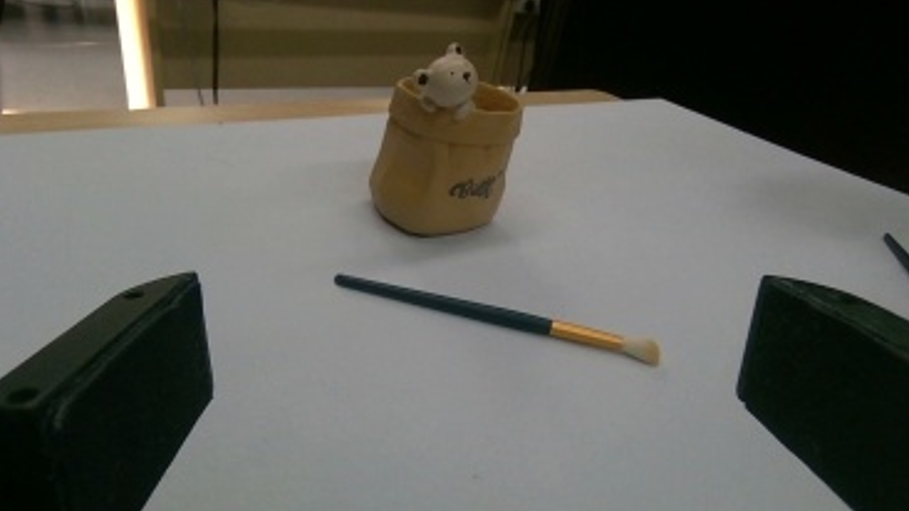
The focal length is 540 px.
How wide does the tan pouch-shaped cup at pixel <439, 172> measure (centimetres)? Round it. 7 cm
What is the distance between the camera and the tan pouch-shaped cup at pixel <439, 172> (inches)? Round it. 12 in
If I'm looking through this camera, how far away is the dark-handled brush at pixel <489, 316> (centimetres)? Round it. 26 cm
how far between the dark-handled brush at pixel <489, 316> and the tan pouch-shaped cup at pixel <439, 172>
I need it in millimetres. 88 mm
